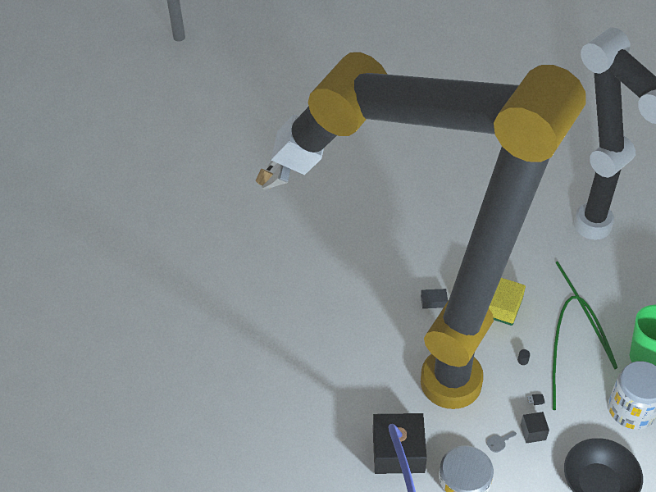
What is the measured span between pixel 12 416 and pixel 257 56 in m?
1.002

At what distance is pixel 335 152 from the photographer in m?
2.105

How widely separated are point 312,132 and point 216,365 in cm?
53.0

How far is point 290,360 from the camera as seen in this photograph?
178.3 centimetres

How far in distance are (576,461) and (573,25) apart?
1.133 metres

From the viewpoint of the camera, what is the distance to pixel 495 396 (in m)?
1.730

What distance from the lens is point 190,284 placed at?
1893 mm

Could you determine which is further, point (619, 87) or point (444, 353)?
point (619, 87)

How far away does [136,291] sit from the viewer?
1.884 metres

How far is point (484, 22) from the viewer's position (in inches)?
93.12

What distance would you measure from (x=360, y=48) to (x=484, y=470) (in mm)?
1088

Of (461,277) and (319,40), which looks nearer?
(461,277)

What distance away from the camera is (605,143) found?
177.9 cm

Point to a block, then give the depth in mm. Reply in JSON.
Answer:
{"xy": [535, 427], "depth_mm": 1652}

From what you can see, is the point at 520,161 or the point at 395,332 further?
the point at 395,332

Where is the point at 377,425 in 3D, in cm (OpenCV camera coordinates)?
(8.0, 29.0, 163.7)

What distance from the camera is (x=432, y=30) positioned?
2.349m

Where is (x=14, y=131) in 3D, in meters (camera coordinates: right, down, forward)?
(-0.671, -0.245, 2.160)
